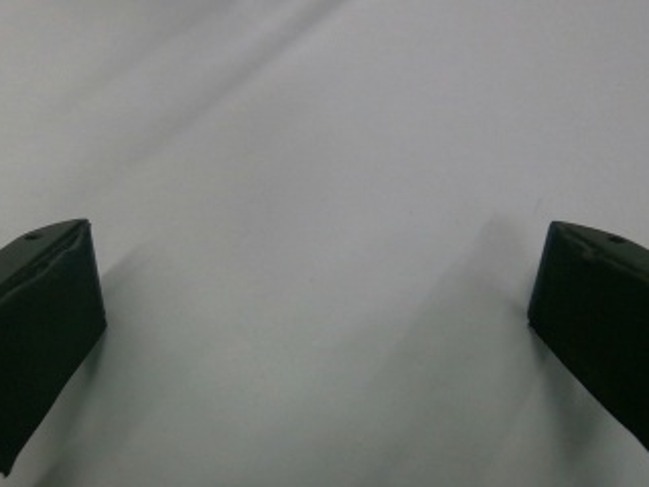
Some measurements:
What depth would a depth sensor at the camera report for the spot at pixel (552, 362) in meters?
About 0.099m
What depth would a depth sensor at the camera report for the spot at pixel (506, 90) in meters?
About 0.129m
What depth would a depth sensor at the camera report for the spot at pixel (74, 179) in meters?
About 0.105m
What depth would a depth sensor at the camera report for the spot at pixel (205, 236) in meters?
About 0.103m
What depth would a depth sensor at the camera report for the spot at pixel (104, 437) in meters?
About 0.084m
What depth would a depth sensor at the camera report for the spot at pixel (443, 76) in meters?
About 0.129m
